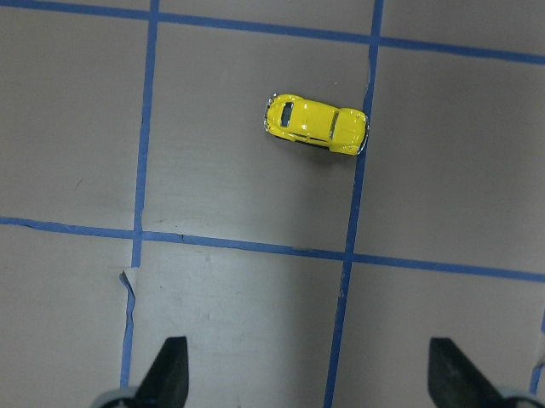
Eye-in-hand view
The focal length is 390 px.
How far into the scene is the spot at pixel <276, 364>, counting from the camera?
Approximately 46.8 centimeters.
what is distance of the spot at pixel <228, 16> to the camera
Approximately 43.0 centimeters.
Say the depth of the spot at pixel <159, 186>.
Approximately 44.7 centimeters.
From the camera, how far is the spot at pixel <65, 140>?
Approximately 44.1 centimeters.
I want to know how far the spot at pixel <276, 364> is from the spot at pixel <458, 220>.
Approximately 27.0 centimeters.
